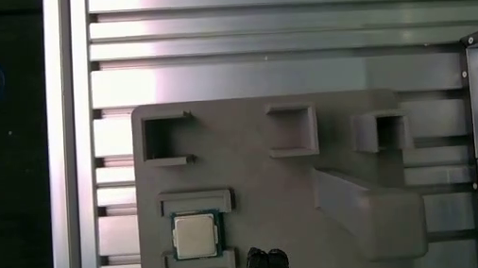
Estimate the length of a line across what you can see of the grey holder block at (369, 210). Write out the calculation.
Real size ≈ 2.9 cm
Edge pixels: (359, 247), (376, 186)
Size in the image = √((376 - 359)² + (247 - 186)²) = 63 px
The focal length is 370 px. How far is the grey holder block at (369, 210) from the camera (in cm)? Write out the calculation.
Depth = focal length · real size / size in the image = 370 · 2.9 / 63 = 17.0 cm
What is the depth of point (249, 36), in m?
0.312
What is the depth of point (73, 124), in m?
0.308
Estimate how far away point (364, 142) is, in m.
0.284
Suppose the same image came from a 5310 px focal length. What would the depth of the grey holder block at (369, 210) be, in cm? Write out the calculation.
Depth = focal length · real size / size in the image = 5310 · 2.9 / 63 = 244.4 cm
